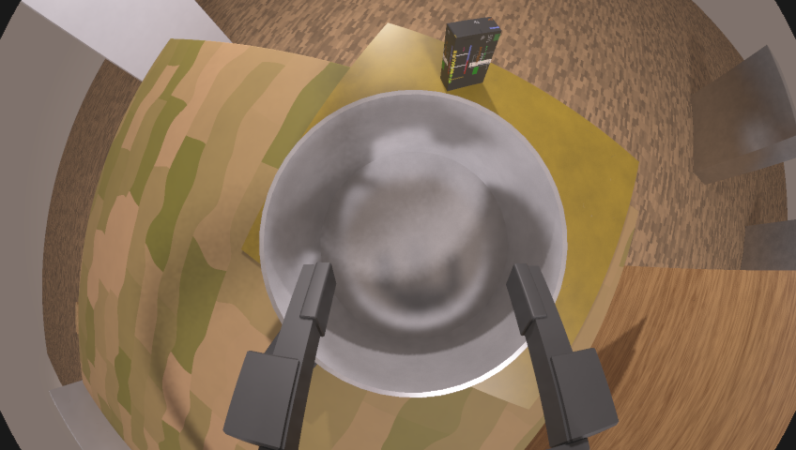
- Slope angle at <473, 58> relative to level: 90°
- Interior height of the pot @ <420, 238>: 11.2 centimeters
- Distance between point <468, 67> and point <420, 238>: 19.3 centimeters
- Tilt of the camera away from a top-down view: 6°
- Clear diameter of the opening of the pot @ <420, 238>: 20.4 centimeters
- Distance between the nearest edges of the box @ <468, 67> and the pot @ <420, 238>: 7.9 centimeters
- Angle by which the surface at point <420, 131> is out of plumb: 1°
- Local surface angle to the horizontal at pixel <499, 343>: 90°
